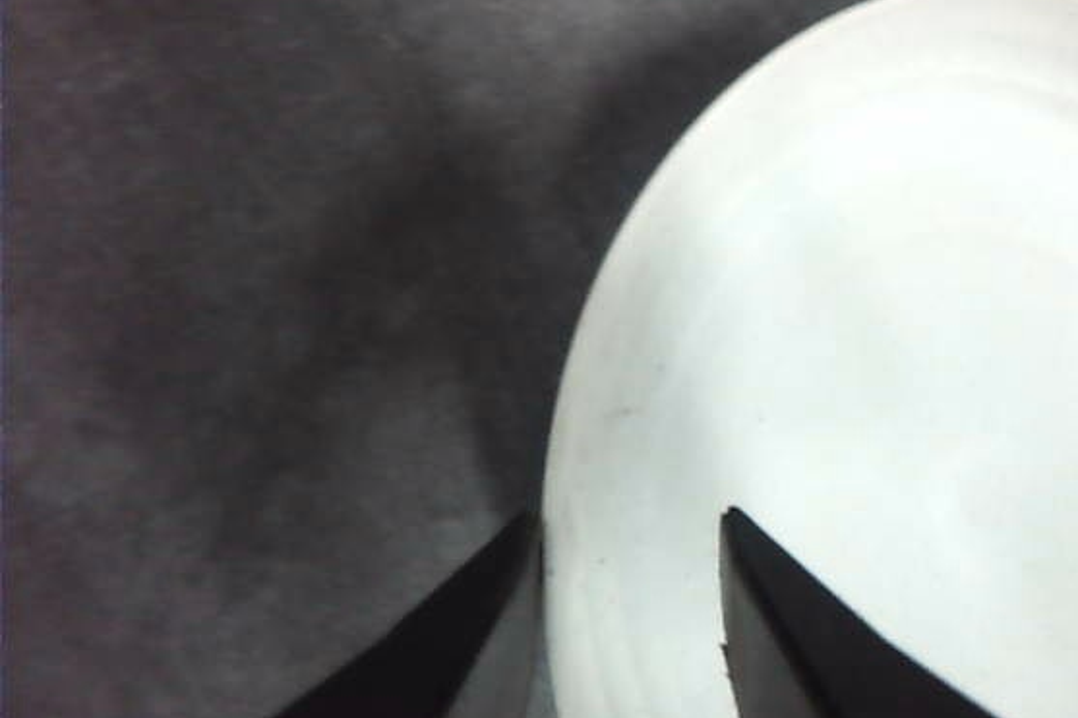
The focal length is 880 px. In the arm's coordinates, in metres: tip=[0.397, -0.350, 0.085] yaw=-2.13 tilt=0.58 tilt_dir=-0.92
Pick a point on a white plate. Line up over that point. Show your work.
White plate: pixel (910, 364)
Going straight down, the gripper lands at: (611, 531)
Error right in the image ≈ 0.067 m
Error up in the image ≈ 0.031 m
Image right, in the arm's axes = (cos(yaw), sin(yaw)) = (cos(-2.13), sin(-2.13)) = (-0.531, -0.848)
Image up, in the arm's axes = (-sin(yaw), cos(yaw)) = (0.848, -0.531)
Move = error right · image right + error up · image up = 0.067 · (-0.531, -0.848) + 0.031 · (0.848, -0.531) = (-0.009, -0.073) m
Goal = tip + move = (0.397, -0.350) + (-0.009, -0.073) = (0.388, -0.423) m
Length of the move = √((-0.009)² + (-0.073)²) = 0.074 m
Lined up before the move (within 0.02 m)? 0.074 ≥ 0.02, so no
